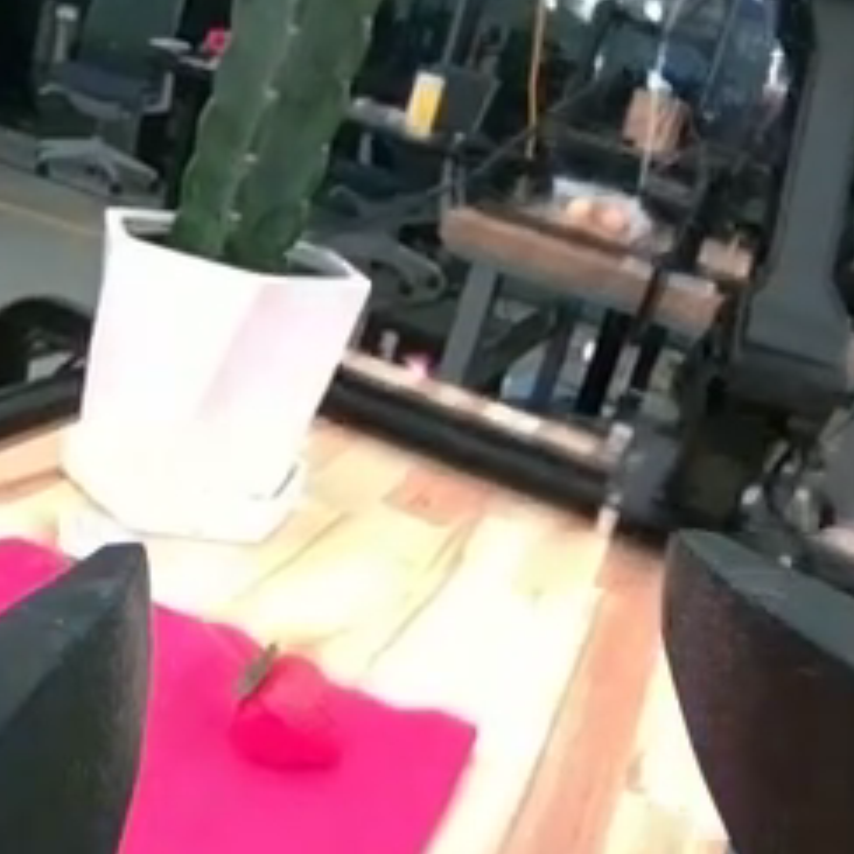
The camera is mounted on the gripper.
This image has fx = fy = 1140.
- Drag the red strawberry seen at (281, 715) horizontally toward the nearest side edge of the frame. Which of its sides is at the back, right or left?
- right
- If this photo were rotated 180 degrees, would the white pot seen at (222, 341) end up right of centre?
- yes
